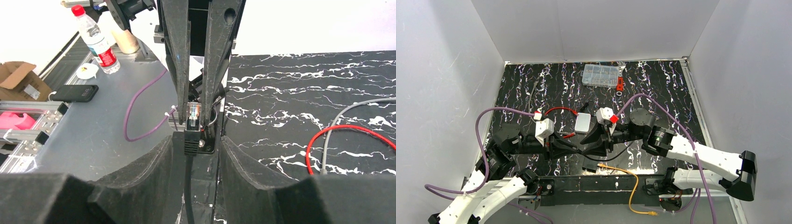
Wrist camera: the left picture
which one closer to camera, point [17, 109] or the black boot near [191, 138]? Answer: black boot near [191, 138]
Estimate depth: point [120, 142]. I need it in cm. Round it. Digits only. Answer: 54
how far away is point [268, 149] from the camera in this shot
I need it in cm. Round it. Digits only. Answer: 46
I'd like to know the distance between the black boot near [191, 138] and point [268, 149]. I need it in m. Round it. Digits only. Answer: 0.35
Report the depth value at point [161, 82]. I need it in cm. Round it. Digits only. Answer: 66
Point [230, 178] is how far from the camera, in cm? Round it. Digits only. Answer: 9
